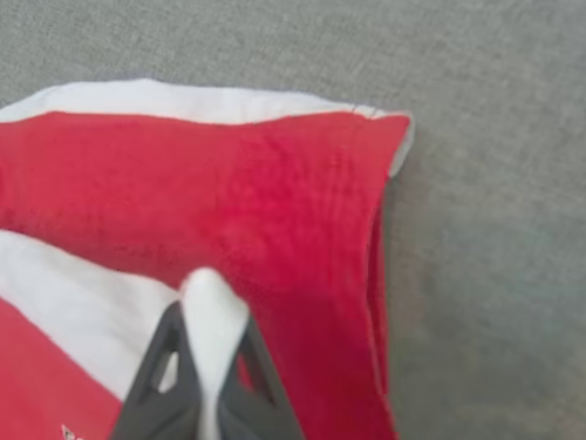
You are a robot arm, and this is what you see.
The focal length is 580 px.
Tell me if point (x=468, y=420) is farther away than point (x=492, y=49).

No

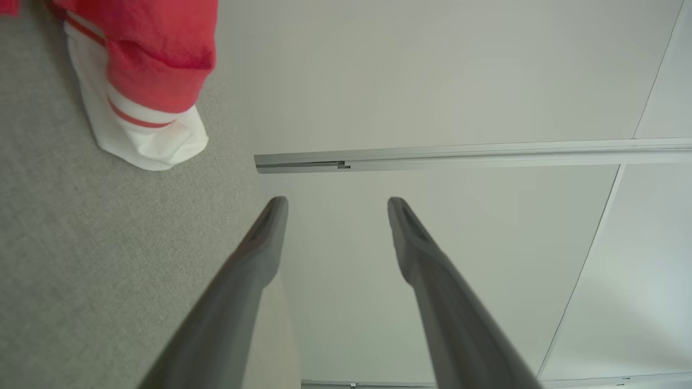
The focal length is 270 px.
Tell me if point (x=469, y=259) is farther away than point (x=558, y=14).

Yes

